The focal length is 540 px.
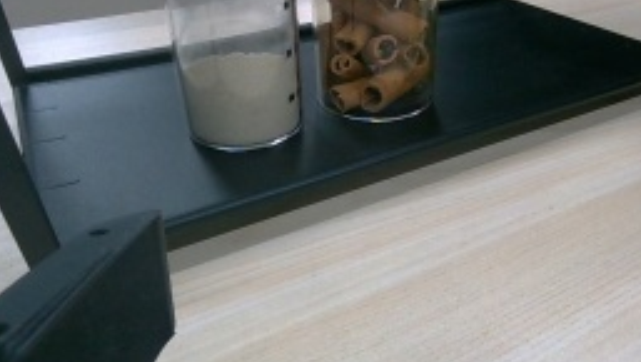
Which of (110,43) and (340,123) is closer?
(340,123)

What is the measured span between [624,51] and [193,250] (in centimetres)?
35.3

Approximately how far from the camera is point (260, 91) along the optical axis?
26.2cm

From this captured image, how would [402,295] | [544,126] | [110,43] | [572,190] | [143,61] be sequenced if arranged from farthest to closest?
[110,43] → [143,61] → [544,126] → [572,190] → [402,295]

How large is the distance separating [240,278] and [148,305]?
0.123 m

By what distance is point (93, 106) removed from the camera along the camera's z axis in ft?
1.073

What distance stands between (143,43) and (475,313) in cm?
37.9

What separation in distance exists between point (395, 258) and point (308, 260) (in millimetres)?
35

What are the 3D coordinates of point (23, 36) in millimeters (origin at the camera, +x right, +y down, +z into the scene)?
(-251, -123, 484)

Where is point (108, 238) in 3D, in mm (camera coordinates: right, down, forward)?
(-32, 9, 85)

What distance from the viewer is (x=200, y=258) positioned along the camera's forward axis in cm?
22.2

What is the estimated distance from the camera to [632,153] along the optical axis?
0.282m

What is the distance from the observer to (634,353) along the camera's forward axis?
0.170 m

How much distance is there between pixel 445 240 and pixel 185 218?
106mm

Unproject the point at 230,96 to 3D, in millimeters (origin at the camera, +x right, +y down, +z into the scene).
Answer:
(-41, -40, 260)

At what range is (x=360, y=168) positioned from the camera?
0.815ft

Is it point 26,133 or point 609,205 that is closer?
point 609,205

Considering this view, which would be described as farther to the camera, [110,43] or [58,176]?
[110,43]

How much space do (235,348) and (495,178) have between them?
15.4cm

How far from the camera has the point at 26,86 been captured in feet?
1.169

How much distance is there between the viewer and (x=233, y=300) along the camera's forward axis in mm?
201

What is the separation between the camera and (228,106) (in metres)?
0.262

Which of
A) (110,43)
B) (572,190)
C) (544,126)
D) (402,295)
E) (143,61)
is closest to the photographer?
(402,295)
